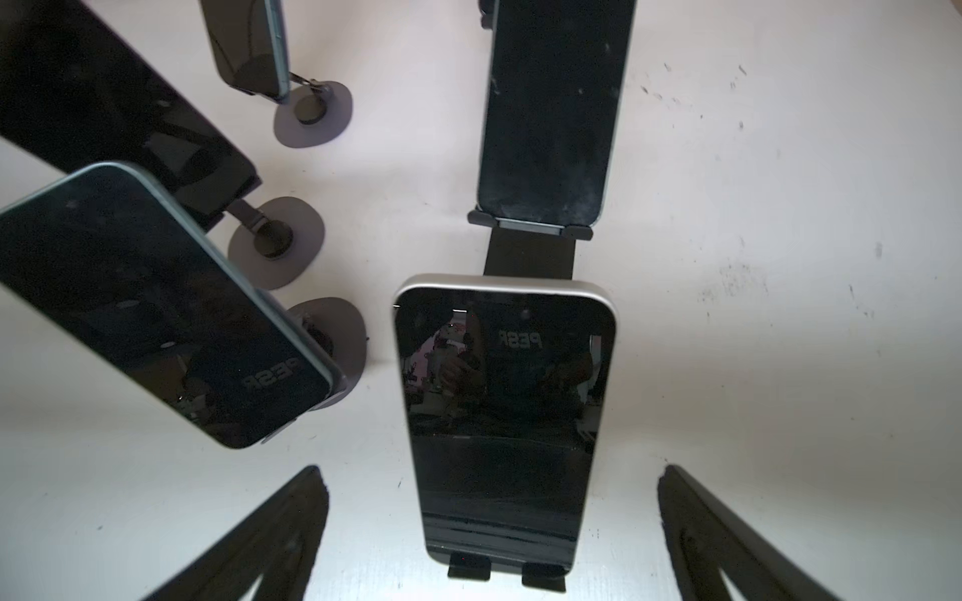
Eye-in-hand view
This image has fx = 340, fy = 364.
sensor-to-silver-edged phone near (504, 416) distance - 0.12 m
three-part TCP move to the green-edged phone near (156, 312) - 0.16 m left, 0.01 m up and 0.08 m forward
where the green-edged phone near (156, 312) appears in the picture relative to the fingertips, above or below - above
